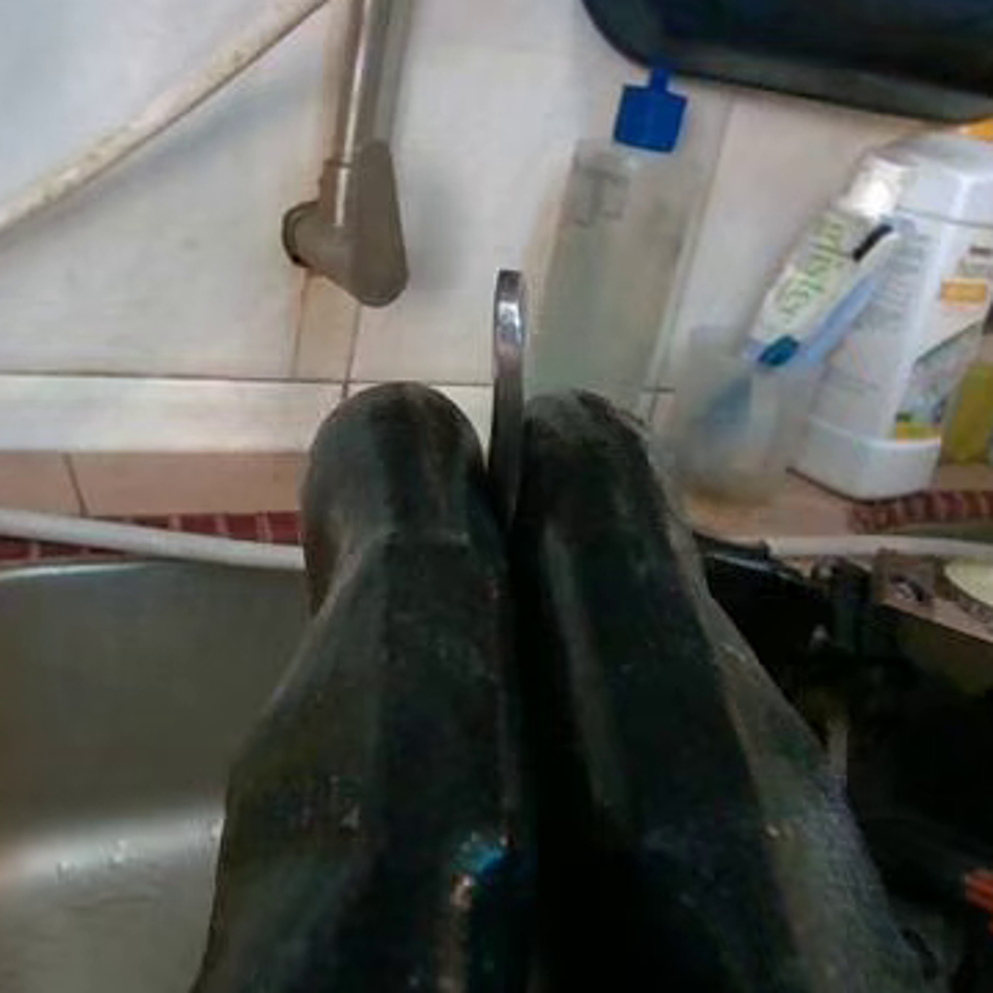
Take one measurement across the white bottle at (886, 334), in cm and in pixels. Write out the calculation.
Physical size ≈ 19.9 cm
Edges: (826, 483), (968, 136)
Size in pixels = sqrt((968 - 826)^2 + (483 - 136)^2) = 375 px
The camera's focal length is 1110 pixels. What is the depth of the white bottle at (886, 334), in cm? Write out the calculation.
Depth = focal length * physical size / size in pixels = 1110 * 19.9 / 375 = 58.9 cm
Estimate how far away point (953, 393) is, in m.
0.627
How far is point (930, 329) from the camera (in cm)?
59.2
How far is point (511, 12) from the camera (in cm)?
51.5
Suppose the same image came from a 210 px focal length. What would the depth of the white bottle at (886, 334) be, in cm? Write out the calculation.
Depth = focal length * physical size / size in pixels = 210 * 19.9 / 375 = 11.1 cm
